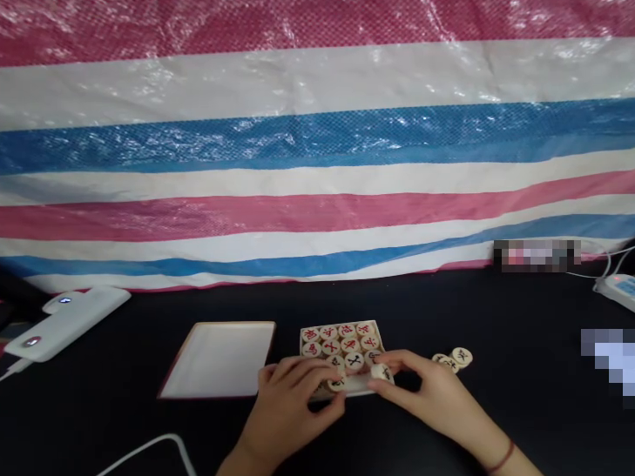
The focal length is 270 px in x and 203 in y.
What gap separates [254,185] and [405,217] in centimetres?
21.1

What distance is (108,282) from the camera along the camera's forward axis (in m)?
0.56

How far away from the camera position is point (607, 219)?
0.45 meters

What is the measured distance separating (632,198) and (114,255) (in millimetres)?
836

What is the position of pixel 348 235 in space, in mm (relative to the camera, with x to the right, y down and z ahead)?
(46, -6, 397)

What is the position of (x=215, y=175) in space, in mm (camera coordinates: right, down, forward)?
(-119, -99, 337)

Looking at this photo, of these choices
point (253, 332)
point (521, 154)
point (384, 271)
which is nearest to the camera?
point (521, 154)

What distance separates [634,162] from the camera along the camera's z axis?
0.33 meters

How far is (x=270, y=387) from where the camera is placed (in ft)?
1.10

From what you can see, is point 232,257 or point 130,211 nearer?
point 130,211

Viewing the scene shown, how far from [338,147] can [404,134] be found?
0.217 ft

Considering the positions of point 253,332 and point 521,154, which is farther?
point 253,332

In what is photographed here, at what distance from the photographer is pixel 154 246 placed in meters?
0.41

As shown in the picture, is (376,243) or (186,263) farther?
(186,263)

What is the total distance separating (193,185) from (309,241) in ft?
0.58

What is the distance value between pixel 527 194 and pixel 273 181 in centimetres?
35.2

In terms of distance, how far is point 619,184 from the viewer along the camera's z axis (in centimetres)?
37.8

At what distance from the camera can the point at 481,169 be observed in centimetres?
30.1

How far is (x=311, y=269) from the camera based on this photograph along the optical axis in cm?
45.7

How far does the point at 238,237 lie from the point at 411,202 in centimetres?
25.1

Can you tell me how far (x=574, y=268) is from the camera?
53.9cm

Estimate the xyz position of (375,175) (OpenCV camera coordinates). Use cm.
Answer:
(6.9, -9.8, 31.5)

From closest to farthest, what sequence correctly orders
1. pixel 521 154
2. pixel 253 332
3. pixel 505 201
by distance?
1. pixel 521 154
2. pixel 505 201
3. pixel 253 332
